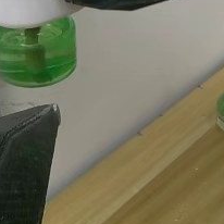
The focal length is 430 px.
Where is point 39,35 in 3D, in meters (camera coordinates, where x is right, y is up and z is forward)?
(-0.031, 0.034, 0.194)

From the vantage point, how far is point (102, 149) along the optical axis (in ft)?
1.368

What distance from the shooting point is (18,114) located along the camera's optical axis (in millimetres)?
93

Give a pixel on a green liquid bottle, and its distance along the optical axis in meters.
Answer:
(32, 51), 0.200 meters

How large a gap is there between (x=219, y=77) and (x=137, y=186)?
17.5cm

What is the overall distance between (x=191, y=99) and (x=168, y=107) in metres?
0.027

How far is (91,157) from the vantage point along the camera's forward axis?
41.0 cm

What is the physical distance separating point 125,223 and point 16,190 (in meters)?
0.299

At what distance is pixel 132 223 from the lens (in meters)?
0.364

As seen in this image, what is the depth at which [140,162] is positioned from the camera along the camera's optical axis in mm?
412

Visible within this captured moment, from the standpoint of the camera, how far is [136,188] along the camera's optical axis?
1.282ft

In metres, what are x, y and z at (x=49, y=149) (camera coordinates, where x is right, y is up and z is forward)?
(-0.013, -0.008, 0.095)

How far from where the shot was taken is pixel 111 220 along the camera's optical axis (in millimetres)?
371

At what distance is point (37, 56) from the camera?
201 mm
